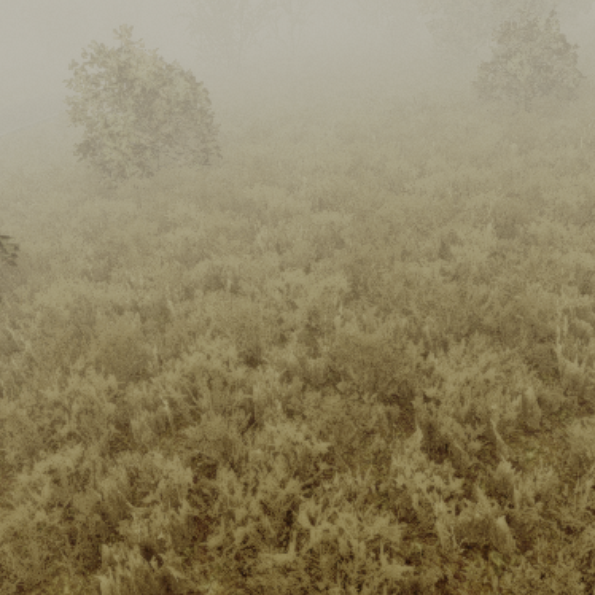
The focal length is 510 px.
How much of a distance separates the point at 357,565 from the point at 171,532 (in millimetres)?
1219

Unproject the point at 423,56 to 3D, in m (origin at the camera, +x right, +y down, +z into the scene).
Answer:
(5.54, -10.69, 22.55)

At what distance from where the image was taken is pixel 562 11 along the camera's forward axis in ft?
71.0

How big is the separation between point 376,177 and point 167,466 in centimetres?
678

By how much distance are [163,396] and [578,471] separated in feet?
10.4

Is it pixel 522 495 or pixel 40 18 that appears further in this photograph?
pixel 40 18

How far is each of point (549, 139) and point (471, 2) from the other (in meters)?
11.2

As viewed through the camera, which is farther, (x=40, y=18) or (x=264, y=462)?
(x=40, y=18)

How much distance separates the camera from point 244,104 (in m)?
16.5

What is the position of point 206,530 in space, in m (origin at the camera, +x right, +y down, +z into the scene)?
(-0.63, 1.57, 3.45)

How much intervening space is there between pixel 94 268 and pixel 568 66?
36.2 feet

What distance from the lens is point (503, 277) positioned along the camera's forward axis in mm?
4924

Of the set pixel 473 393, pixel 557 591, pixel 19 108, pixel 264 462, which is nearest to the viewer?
pixel 557 591

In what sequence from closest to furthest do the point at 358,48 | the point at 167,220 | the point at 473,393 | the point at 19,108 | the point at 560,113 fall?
the point at 473,393 < the point at 167,220 < the point at 560,113 < the point at 19,108 < the point at 358,48

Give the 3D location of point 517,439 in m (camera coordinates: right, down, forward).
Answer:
(1.62, 1.05, 3.88)

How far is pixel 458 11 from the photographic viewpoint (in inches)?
695

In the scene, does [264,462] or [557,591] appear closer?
[557,591]

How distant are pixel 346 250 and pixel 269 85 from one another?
1796 cm

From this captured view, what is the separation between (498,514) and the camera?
3.15 m

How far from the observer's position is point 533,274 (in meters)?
5.05

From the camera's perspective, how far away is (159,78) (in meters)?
9.80

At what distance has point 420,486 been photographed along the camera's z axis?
10.1 ft

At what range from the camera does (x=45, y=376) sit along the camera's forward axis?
180 inches
